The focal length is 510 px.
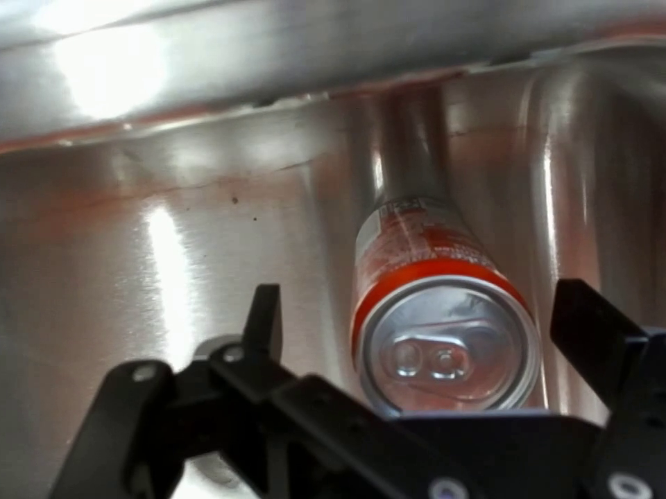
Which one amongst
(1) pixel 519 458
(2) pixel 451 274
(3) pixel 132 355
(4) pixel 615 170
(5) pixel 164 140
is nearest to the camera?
(1) pixel 519 458

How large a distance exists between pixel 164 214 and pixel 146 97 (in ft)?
0.39

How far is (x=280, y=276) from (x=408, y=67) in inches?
5.62

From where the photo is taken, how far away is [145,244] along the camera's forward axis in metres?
0.25

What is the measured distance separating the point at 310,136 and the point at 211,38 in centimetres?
10.1

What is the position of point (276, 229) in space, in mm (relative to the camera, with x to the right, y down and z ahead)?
(-27, -10, 244)

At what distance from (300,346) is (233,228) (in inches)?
2.74

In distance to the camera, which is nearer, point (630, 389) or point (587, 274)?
point (630, 389)

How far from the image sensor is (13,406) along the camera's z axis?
0.935 ft

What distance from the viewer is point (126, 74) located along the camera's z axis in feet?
0.44

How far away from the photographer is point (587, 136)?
205 mm

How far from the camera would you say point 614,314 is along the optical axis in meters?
0.13

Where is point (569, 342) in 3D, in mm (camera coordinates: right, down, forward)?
(70, 28, 153)

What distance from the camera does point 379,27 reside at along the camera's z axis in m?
0.13

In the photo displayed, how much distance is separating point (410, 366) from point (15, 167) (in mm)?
213

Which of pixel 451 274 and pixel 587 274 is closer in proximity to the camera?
pixel 451 274

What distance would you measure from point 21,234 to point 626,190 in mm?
277

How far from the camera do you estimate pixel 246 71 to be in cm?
13.2

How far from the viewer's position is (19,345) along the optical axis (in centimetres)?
27.3

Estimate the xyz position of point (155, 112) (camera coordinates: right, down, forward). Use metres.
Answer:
(-0.048, -0.037, 0.137)

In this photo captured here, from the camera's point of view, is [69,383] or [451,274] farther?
[69,383]

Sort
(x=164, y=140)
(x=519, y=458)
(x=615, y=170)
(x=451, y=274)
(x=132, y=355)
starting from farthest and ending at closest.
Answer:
1. (x=132, y=355)
2. (x=164, y=140)
3. (x=615, y=170)
4. (x=451, y=274)
5. (x=519, y=458)

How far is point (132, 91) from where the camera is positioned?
0.444 ft
